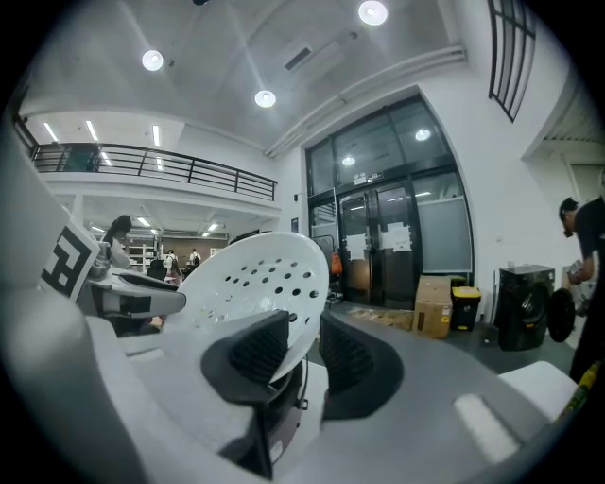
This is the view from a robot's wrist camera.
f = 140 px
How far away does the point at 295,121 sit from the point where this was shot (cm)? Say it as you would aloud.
three hundred thirty-nine centimetres

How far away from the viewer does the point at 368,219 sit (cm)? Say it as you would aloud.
two hundred eighty centimetres

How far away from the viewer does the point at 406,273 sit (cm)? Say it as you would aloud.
two hundred twenty-four centimetres

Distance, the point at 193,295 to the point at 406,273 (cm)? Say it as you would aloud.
two hundred ninety-three centimetres

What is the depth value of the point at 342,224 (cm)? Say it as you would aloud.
three hundred twenty-five centimetres

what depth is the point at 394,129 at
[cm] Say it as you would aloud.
two hundred twenty-nine centimetres

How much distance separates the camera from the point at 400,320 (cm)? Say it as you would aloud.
one hundred eighty-three centimetres

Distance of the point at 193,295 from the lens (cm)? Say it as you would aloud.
eighteen centimetres

